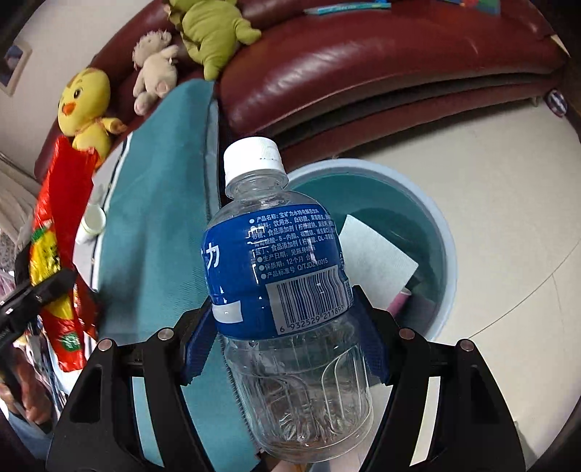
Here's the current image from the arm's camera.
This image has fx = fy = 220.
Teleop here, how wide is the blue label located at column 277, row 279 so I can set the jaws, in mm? My estimate is 56 mm.
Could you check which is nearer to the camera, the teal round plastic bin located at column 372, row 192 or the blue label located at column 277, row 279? the blue label
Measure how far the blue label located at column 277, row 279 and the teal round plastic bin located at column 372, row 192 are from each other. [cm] It comes to 20.4 cm.
